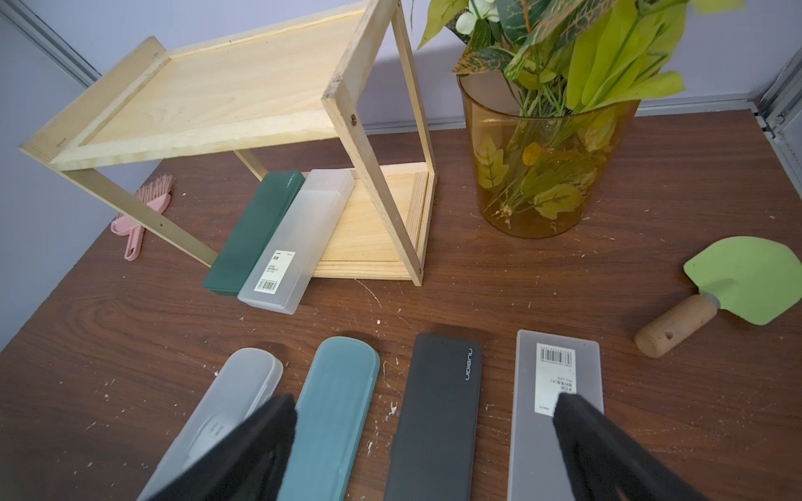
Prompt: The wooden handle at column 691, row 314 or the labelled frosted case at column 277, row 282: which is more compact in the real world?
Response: the wooden handle

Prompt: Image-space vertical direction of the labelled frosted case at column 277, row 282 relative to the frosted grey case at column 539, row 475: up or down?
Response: up

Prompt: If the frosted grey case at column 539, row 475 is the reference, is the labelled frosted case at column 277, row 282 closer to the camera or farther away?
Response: farther

